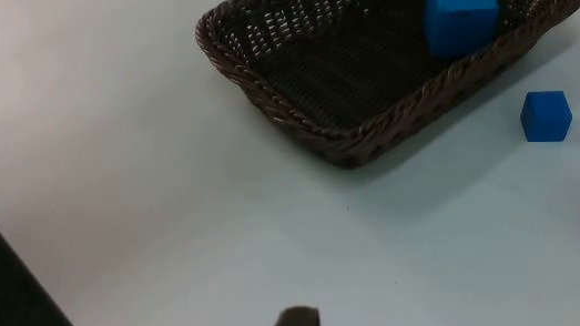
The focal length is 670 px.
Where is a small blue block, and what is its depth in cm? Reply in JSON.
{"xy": [546, 116], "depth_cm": 52.2}
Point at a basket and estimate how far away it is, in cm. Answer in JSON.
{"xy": [322, 46], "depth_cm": 60.4}
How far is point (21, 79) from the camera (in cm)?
59.6
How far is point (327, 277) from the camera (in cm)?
45.7
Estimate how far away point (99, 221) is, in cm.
49.1
